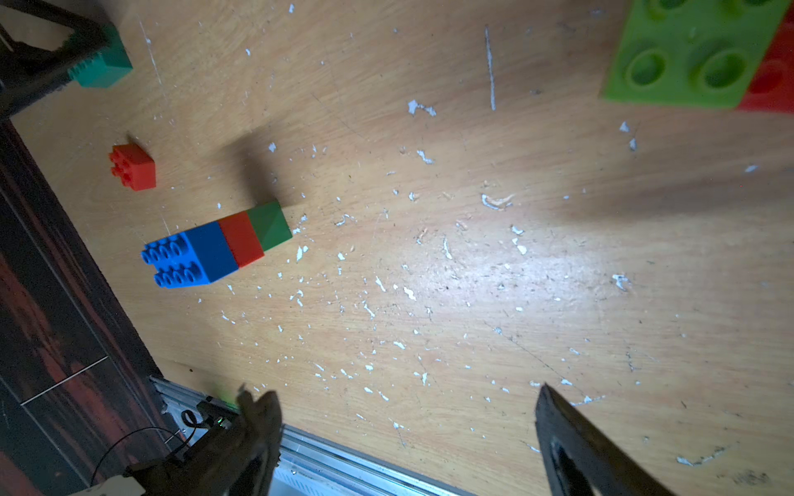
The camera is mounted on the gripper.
Q: Quick check: the loose small red brick wider than 7 cm? Return a boolean.
A: false
Q: Next: the loose small red brick or the part-built carrot, which is closer to the camera? Reply in plain English.
A: The part-built carrot is nearer.
